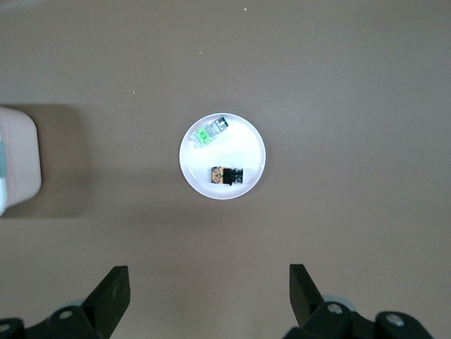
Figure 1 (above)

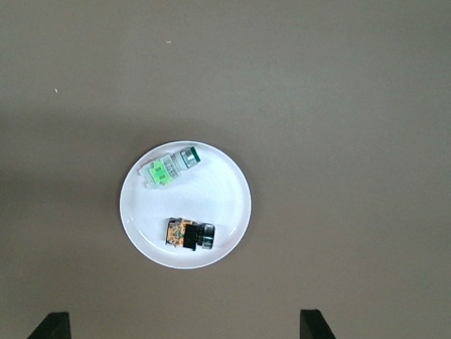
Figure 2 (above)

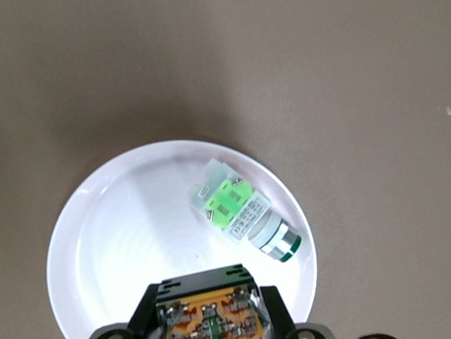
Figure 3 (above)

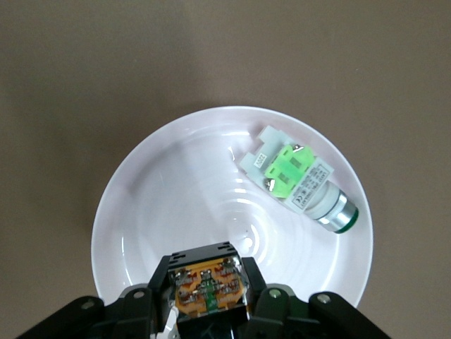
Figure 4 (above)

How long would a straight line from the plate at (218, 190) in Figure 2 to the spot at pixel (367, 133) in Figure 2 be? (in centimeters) 23.1 cm.
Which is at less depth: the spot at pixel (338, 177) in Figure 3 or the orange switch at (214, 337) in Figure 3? The orange switch at (214, 337) in Figure 3.
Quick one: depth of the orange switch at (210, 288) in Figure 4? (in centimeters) 12.0 cm.
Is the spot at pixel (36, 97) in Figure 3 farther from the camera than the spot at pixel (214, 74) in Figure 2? No.
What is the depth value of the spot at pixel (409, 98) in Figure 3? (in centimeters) 27.5 cm.
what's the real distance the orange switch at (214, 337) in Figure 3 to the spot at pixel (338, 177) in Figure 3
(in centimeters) 17.7 cm.
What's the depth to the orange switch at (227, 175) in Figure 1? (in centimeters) 58.1 cm.
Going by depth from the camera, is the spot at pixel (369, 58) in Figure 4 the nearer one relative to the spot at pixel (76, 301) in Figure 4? No.
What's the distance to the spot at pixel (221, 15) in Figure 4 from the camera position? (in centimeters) 18.5 cm.
